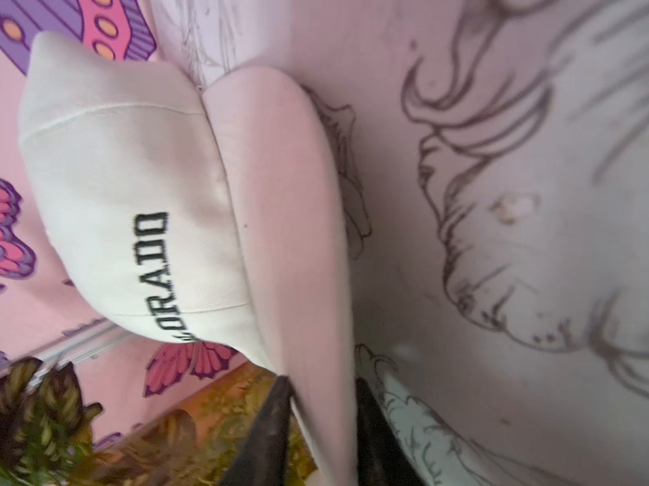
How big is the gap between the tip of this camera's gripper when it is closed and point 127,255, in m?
0.088

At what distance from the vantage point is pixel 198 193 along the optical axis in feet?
0.334

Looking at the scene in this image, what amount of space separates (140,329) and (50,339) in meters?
0.401

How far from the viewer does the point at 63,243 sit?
112 mm

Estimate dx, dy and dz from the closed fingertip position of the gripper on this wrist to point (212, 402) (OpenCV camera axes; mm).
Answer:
(-103, 90, 159)

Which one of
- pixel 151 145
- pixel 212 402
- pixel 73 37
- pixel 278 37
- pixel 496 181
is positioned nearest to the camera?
pixel 496 181

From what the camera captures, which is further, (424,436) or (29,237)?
(29,237)

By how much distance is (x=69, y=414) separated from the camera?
266mm

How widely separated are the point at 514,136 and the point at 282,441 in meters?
0.075

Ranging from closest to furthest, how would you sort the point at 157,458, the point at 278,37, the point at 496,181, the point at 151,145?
the point at 496,181 → the point at 278,37 → the point at 151,145 → the point at 157,458

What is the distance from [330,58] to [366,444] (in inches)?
3.53

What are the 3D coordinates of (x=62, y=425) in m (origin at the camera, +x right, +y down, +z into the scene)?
(-0.246, 0.162, 0.257)

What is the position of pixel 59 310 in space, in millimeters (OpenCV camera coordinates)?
(-338, 81, 346)

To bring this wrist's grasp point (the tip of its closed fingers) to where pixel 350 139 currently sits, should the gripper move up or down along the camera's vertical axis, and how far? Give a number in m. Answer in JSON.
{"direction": "up", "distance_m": 0.073}

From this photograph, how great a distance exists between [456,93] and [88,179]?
0.401ft

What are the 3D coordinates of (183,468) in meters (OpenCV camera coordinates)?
(-0.110, 0.165, 0.215)

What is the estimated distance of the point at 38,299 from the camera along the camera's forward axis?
316mm

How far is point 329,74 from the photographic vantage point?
0.218 feet

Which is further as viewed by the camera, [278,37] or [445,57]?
[278,37]

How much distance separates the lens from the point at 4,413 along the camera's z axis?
0.232m

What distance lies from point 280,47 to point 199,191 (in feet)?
0.178

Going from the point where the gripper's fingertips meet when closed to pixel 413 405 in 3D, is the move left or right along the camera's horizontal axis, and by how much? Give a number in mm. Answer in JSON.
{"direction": "right", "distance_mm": 30}

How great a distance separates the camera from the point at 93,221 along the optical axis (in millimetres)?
104

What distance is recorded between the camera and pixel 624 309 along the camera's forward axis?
38 mm

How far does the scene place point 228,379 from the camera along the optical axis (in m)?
0.278

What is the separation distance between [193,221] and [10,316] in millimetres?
386

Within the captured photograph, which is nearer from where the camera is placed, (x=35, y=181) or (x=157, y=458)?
(x=35, y=181)
